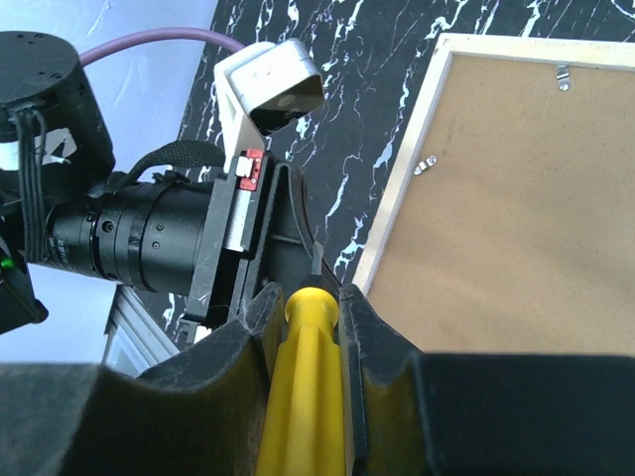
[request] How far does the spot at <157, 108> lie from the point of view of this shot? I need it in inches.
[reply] approximately 25.9 inches
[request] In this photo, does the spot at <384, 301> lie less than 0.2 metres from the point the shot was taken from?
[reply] no
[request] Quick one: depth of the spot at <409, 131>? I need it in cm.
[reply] approximately 38.1 centimetres
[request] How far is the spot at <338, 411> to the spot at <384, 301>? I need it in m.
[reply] approximately 0.281 metres
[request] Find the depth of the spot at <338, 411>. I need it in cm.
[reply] approximately 11.0 centimetres
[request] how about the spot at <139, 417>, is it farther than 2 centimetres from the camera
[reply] yes
